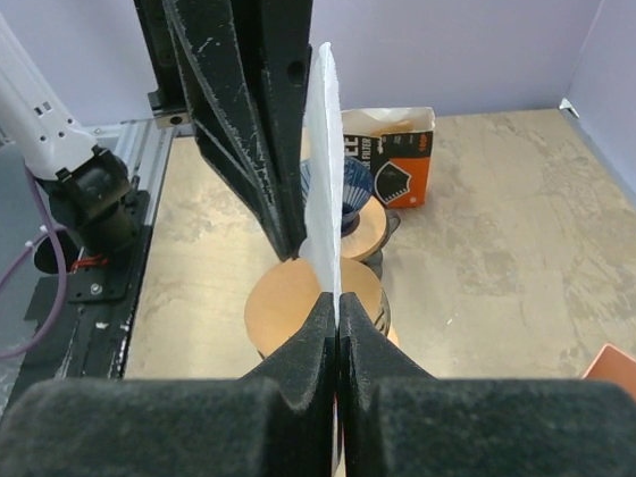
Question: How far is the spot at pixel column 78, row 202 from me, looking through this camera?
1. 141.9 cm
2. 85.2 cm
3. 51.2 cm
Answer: 3. 51.2 cm

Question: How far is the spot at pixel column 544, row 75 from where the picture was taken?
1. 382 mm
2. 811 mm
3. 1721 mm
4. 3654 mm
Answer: 2. 811 mm

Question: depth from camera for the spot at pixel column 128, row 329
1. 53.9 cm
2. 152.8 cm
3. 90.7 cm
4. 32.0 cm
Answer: 1. 53.9 cm

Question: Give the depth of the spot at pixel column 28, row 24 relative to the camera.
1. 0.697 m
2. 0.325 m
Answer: 1. 0.697 m

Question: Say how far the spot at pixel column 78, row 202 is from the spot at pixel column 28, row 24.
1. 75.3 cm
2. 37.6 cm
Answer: 2. 37.6 cm

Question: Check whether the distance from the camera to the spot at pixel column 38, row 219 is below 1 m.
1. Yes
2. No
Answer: 1. Yes

